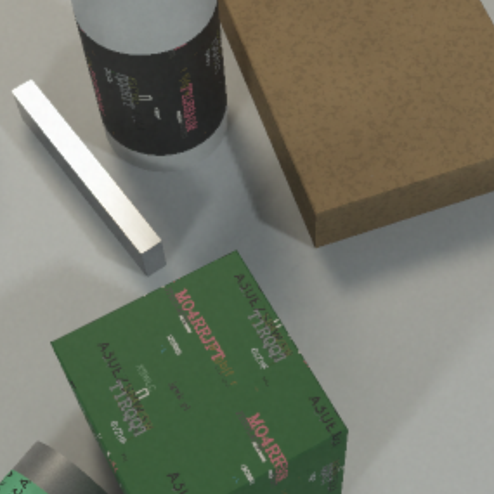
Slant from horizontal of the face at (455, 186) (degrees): 90
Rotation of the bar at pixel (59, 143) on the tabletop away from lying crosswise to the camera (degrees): 54
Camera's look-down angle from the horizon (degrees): 62
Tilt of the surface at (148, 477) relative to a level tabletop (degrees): 0
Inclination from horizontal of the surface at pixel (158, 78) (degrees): 90
